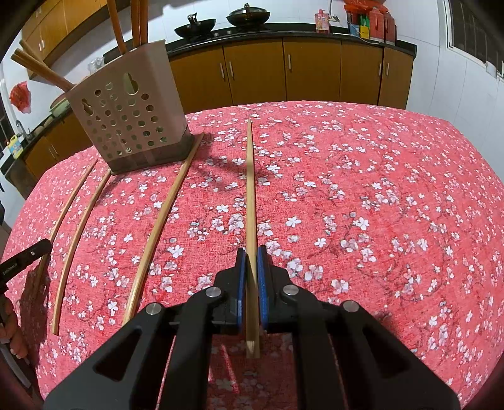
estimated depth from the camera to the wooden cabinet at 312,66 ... 1038 mm
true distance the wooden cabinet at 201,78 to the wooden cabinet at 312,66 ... 761 mm
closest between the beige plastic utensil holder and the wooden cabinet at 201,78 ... the beige plastic utensil holder
